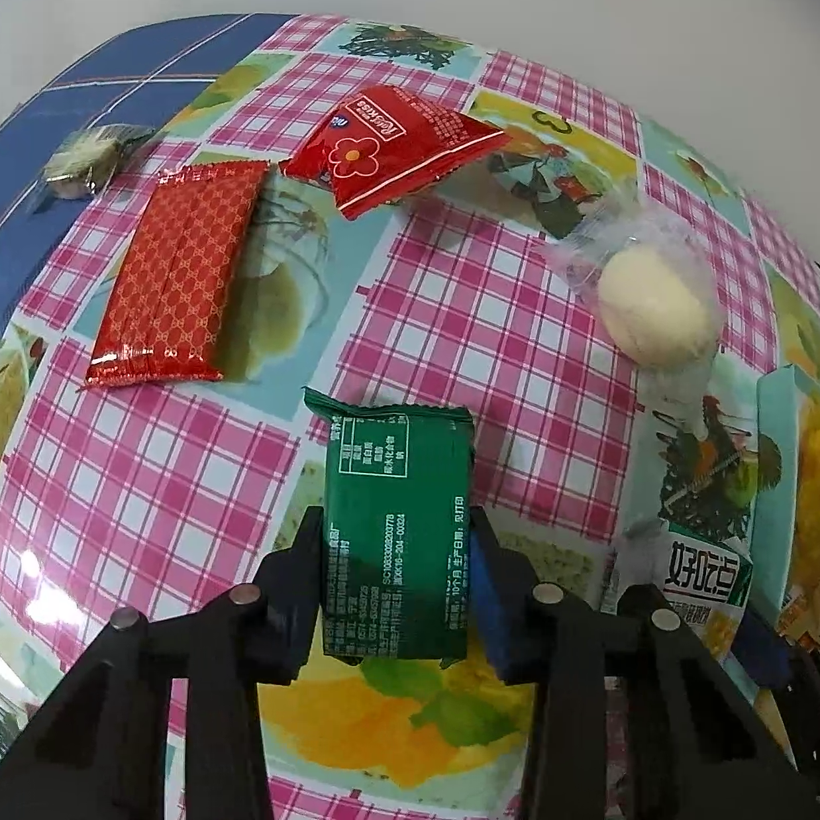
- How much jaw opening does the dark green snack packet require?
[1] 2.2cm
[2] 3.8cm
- 2
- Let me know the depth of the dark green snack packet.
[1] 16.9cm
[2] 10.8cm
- 2
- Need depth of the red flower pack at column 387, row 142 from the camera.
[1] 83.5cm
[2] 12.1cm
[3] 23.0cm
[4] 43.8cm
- 2
